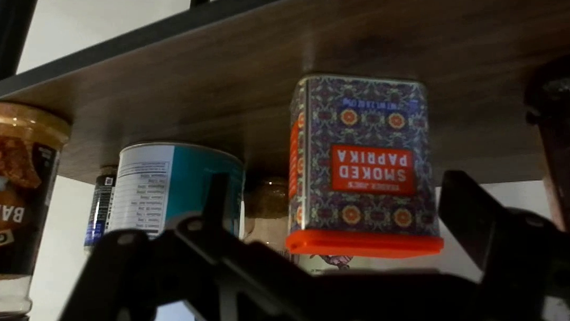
Question: Determine the additional camera distance of the spot at (500, 132) over the orange label near (362, 166).
(1) 8.5 cm (2) 18.1 cm
Answer: (1)

Question: Out of the spot at (243, 231) and the spot at (345, 47), which one is the farther away?
(1) the spot at (243, 231) (2) the spot at (345, 47)
Answer: (1)

Question: I want to know how far the spot at (319, 117) is from the camera.
(1) 9.0 cm (2) 17.1 cm
Answer: (2)

Question: So how far is the spot at (243, 231) from the spot at (500, 132)?
(1) 10.8 cm (2) 21.3 cm
Answer: (2)

Question: From the camera's viewpoint, is the spot at (7, 294) closer in than the spot at (415, 225)?
(1) No (2) Yes
Answer: (1)

Question: Camera distance of the spot at (312, 40)?
(1) 16.2 cm (2) 30.4 cm
Answer: (1)

Question: Measure the straight-line distance from the orange label near (362, 166) to the spot at (312, 40).
(1) 5.7 cm (2) 10.5 cm
Answer: (1)

